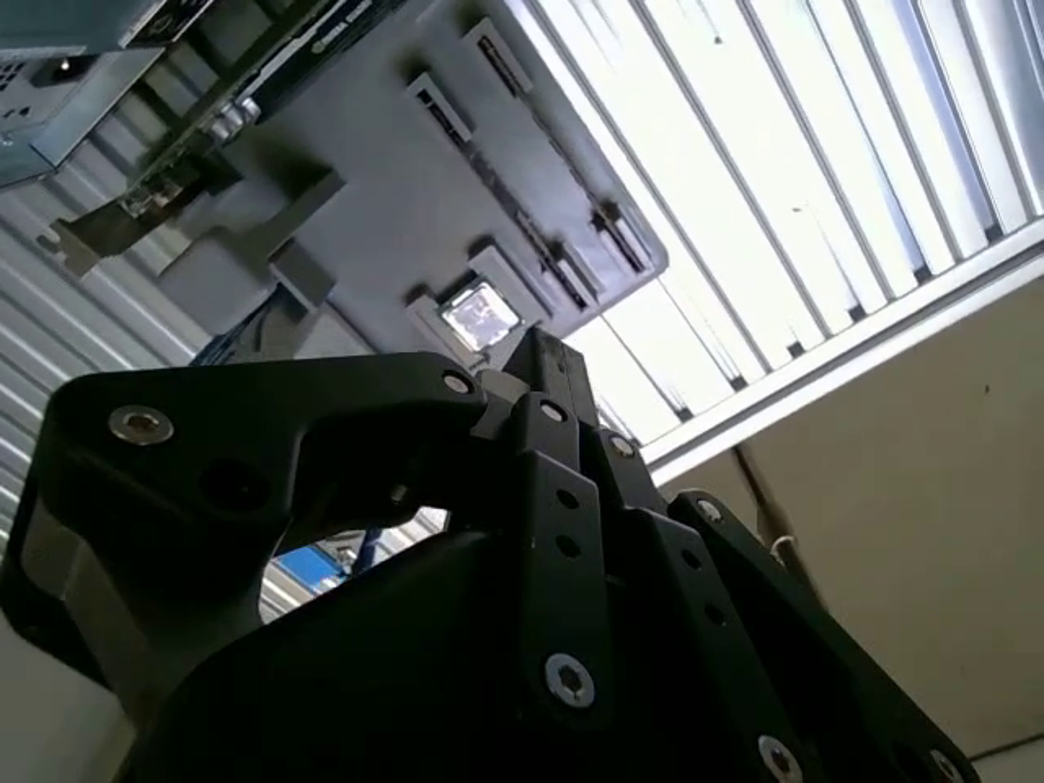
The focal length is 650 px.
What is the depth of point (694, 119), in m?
0.328
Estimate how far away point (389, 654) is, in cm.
6.5
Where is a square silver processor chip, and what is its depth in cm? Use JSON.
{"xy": [477, 314], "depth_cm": 36.3}
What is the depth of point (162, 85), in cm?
32.1
